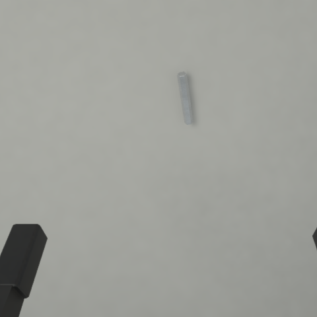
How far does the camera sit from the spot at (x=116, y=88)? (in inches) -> About 7.6 inches.
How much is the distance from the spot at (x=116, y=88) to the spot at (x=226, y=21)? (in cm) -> About 7.4 centimeters.
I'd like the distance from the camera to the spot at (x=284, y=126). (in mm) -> About 212 millimeters.
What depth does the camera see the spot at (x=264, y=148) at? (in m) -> About 0.227 meters.
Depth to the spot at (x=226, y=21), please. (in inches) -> About 6.4 inches.
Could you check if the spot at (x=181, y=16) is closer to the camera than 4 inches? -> Nope.
